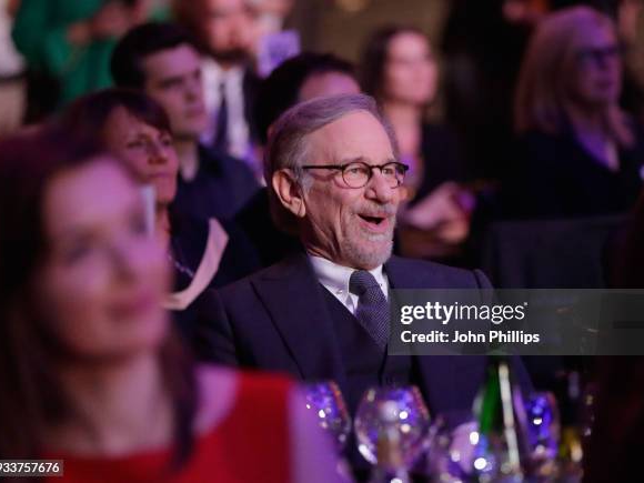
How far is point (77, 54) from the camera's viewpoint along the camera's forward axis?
13017mm

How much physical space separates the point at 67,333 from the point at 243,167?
7.55 metres

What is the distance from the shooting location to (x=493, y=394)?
5574 millimetres

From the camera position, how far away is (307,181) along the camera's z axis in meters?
7.34

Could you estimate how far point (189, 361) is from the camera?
380 centimetres

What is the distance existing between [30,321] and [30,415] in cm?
13

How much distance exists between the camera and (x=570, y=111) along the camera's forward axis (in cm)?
1187

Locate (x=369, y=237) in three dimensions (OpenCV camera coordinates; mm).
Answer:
(118, -11, 7121)

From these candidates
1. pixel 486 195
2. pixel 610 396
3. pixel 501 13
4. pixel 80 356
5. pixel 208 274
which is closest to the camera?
pixel 80 356

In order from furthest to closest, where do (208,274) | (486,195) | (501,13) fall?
1. (501,13)
2. (486,195)
3. (208,274)

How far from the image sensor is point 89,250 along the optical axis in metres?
3.54

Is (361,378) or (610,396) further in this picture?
(361,378)

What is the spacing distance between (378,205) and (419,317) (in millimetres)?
318

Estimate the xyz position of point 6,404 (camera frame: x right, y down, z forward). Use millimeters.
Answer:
(-409, 211, 3698)

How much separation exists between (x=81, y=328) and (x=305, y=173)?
12.6 feet

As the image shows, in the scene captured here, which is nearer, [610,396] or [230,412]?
[230,412]

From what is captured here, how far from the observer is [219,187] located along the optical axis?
419 inches

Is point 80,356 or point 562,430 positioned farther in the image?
point 562,430

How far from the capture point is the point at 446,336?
7.02 meters

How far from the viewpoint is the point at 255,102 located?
9.76 metres

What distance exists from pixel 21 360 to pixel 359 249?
350cm

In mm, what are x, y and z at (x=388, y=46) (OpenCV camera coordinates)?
(311, -919, 13445)

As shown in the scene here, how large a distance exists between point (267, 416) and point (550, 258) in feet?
20.6
